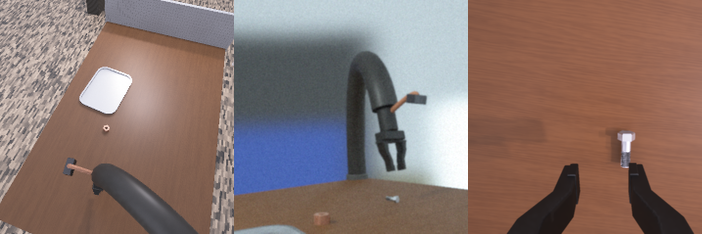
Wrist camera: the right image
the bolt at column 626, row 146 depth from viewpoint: 238 millimeters
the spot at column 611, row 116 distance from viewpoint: 247 millimeters
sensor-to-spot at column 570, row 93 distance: 246 millimeters
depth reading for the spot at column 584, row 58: 239 millimeters
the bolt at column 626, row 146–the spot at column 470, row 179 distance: 170 millimeters
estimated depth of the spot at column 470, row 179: 272 millimeters
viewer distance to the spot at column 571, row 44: 237 millimeters
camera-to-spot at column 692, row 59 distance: 230 millimeters
